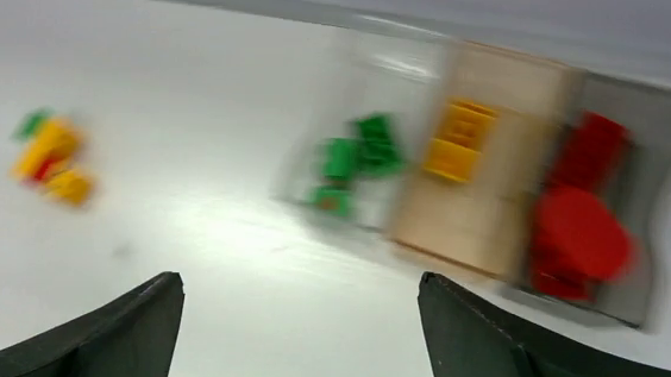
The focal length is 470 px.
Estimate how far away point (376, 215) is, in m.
0.377
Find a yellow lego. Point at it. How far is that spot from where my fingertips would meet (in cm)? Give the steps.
Where the fingertips would meet: at (298, 282), depth ≈ 14.9 cm
Yellow lego: at (453, 152), depth ≈ 34.0 cm
Ahead = object depth - fingertip depth = 34.0 - 14.9 = 19.1 cm
Right of the fingertips ≈ 11.3 cm
Down from the fingertips ≈ -6.7 cm
Straight-line distance = √(ahead² + right² + down²) = √(19.1² + 11.3² + (-6.7)²) = 23.2 cm
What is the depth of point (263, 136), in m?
0.417
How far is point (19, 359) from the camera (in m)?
0.080
